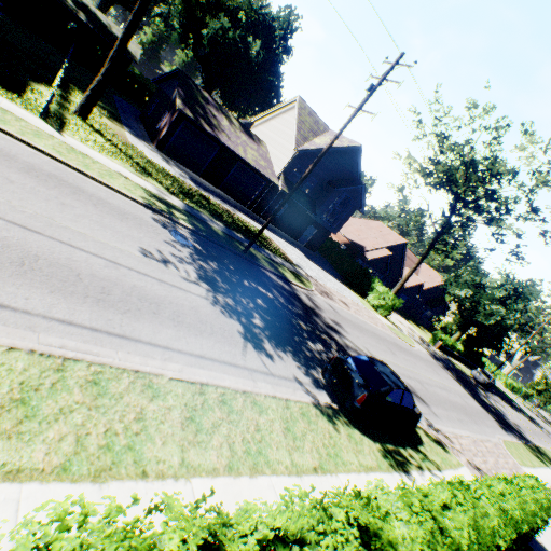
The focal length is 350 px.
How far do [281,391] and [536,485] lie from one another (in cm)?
1007

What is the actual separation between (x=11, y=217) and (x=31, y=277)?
6.68 ft

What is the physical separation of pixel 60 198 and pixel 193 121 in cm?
1817

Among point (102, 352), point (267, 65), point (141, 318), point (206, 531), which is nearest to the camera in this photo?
point (206, 531)

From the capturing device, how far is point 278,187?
3015 cm

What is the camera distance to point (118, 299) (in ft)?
25.8

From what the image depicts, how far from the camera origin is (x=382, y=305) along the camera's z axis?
109ft

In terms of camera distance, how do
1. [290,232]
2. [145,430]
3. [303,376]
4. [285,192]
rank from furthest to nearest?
[290,232] > [285,192] > [303,376] > [145,430]

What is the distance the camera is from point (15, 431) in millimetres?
4310

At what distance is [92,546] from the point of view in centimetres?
257

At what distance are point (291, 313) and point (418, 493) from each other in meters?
9.79

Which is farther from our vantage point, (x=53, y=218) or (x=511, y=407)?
(x=511, y=407)

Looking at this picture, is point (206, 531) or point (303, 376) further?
point (303, 376)

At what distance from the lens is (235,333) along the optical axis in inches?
408

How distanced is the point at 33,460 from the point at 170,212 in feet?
39.3

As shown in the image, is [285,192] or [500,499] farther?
[285,192]

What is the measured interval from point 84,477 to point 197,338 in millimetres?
4474

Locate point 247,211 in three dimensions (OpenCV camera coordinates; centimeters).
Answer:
(-247, -570, 3011)

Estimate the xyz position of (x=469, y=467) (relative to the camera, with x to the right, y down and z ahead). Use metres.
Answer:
(8.00, 7.83, 14.84)

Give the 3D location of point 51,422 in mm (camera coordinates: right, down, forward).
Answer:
(-2923, 1891, 4680)

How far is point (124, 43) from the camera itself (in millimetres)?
16667

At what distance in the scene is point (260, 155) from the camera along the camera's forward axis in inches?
1205

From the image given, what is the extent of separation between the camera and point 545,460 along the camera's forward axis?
94.2 ft
